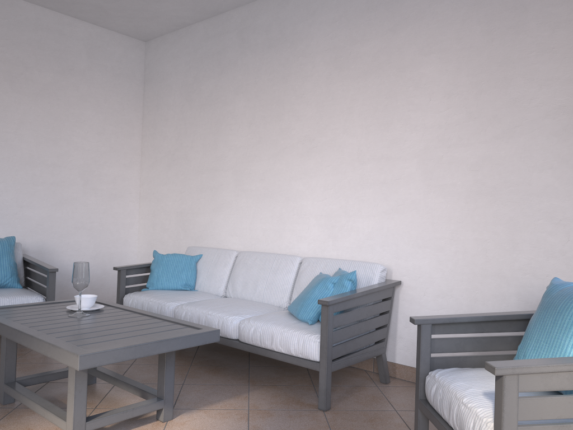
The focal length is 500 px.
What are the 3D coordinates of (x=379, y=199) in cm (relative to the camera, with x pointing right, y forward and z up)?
(64, 341, 11)

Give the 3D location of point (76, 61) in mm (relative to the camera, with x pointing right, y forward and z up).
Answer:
(-2029, 4791, 1483)

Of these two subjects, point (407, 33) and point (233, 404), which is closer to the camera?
point (233, 404)

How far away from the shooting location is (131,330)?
2.35 meters

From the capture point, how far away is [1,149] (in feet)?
14.1

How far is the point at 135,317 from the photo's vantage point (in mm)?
2653

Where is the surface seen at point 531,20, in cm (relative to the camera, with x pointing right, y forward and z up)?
(139, 280, 110)

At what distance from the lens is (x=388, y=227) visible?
11.0 ft

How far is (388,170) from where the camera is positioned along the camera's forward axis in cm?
337

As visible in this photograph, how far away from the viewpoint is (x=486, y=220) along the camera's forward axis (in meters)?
2.93

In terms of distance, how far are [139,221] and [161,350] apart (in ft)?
11.1

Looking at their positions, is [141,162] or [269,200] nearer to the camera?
[269,200]

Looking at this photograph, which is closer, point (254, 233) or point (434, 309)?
point (434, 309)

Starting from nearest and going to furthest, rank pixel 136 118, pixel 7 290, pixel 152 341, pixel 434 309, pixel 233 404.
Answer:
pixel 152 341 → pixel 233 404 → pixel 434 309 → pixel 7 290 → pixel 136 118

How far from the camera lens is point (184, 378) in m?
3.12

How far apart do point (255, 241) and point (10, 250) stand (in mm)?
1954

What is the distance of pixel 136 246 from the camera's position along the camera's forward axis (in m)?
5.32

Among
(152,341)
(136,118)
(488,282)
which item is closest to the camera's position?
(152,341)

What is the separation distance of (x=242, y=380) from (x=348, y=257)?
112cm

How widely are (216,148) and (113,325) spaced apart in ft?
7.85

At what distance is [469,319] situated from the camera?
7.25ft

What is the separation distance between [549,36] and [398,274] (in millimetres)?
1650

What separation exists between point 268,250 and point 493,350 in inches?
84.4
